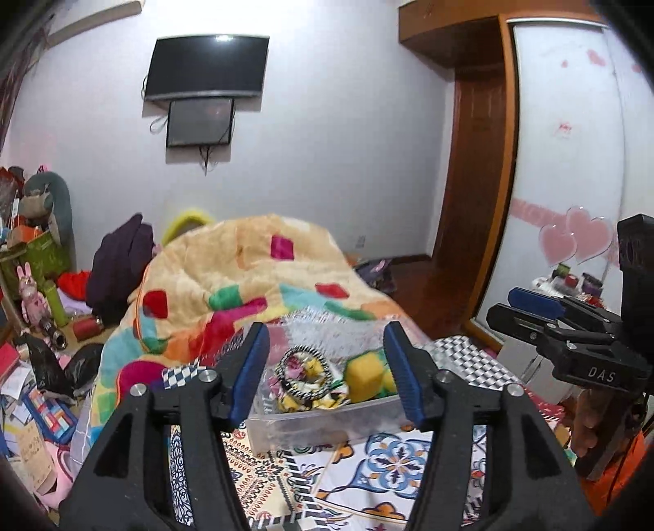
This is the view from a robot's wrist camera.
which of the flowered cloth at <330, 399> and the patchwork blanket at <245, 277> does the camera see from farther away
Looks like the patchwork blanket.
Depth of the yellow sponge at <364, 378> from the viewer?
That's 21.1 centimetres.
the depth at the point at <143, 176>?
115.4 centimetres from the camera.
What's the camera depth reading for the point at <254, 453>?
20.1 centimetres, roughly.
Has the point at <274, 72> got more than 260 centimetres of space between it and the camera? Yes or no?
No.
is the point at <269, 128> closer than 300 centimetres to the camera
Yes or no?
Yes.
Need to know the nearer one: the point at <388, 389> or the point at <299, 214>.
Should be the point at <388, 389>.
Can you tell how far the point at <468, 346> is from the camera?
The point at <468, 346> sits about 43.7 centimetres away.
